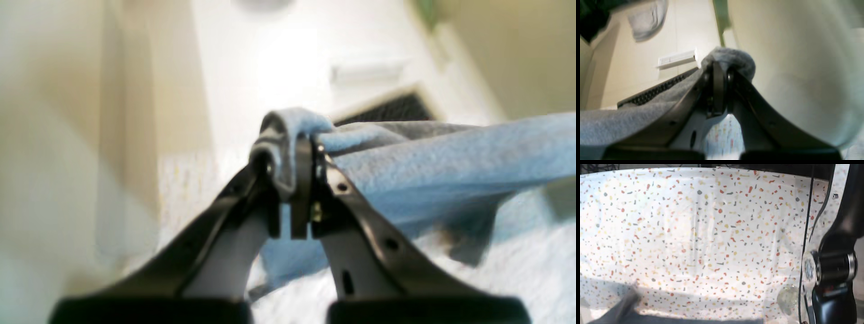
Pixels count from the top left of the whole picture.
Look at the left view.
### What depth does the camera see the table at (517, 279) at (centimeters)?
~52.2 cm.

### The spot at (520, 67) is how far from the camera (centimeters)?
~58.3 cm.

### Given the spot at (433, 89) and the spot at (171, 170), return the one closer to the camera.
The spot at (171, 170).

